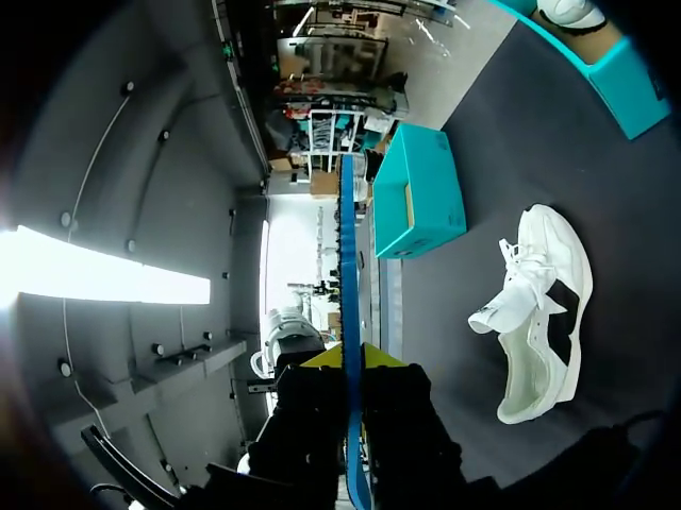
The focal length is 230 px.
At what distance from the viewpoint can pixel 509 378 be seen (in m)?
0.221

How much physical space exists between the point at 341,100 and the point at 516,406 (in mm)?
3489

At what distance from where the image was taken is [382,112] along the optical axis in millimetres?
2706

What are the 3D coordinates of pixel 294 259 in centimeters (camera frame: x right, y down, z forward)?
(-133.2, -4.4, 476.5)

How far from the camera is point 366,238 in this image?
177.5 centimetres

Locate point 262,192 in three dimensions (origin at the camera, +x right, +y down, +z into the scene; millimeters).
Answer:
(-2231, -1659, 4869)

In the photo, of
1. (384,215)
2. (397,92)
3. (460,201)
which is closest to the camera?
(460,201)

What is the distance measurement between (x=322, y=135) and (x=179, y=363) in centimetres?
413.5

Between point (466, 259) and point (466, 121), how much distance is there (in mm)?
340

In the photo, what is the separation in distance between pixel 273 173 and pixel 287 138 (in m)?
2.150

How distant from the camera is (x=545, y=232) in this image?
0.205 metres

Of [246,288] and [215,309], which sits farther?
[246,288]

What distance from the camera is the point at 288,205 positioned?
16.126 feet

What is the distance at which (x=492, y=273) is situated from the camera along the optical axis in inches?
15.10

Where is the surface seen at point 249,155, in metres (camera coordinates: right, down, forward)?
(-2.114, -2.127, 3.756)

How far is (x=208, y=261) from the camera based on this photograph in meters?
3.597

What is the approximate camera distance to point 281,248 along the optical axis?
4.792m

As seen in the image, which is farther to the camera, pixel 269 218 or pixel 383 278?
pixel 269 218

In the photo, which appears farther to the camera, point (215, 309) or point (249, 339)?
point (249, 339)

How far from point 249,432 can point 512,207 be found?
6.432m

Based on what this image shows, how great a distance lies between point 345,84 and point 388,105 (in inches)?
30.28

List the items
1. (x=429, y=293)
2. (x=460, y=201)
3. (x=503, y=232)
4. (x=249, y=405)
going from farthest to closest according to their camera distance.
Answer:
(x=249, y=405)
(x=429, y=293)
(x=460, y=201)
(x=503, y=232)

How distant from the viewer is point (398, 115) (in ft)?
8.805
